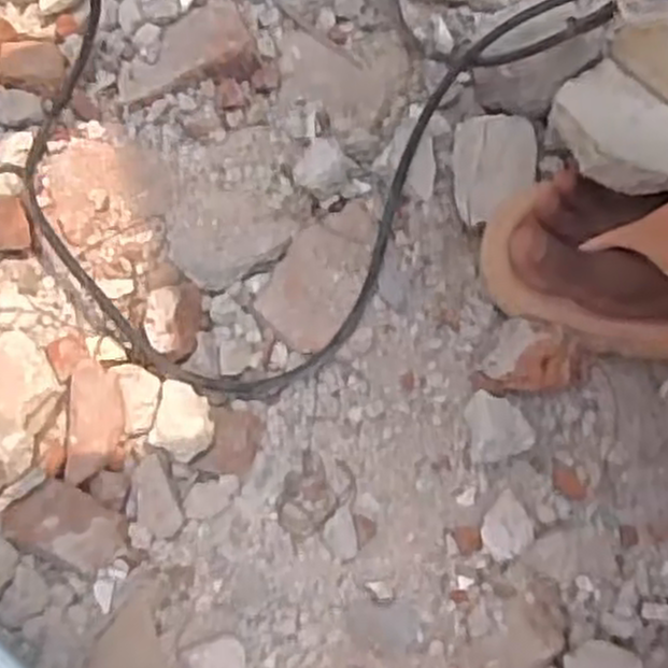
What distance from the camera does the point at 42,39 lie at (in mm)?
557

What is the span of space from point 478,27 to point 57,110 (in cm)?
28.8

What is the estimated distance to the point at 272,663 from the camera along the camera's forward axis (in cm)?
44.5

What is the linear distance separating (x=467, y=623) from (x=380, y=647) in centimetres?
4.7

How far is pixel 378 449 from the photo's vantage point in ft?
1.617

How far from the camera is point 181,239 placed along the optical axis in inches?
20.01

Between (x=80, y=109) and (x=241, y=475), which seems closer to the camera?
(x=241, y=475)

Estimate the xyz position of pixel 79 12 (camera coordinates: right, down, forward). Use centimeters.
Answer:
(-17.4, -21.9, 55.9)

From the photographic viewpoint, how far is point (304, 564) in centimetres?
46.8

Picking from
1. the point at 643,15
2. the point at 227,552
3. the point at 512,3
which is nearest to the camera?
the point at 643,15

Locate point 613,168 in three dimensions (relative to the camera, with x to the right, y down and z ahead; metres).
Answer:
(0.154, -0.094, 0.505)

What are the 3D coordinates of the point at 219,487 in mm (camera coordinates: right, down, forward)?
(-64, 84, 471)

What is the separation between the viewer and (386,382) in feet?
1.651

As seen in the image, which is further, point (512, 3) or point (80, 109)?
point (512, 3)

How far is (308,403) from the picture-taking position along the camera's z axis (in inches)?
19.54

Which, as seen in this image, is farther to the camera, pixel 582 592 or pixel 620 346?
pixel 620 346

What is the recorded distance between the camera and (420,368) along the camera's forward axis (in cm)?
50.8

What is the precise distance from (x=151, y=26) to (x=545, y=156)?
0.272 m

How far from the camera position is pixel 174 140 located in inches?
21.13

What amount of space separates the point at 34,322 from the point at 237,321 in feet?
0.390

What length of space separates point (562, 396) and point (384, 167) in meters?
0.169

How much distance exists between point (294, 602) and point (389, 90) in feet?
1.057

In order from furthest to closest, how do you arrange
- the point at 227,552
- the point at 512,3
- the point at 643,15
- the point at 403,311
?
the point at 512,3, the point at 403,311, the point at 227,552, the point at 643,15
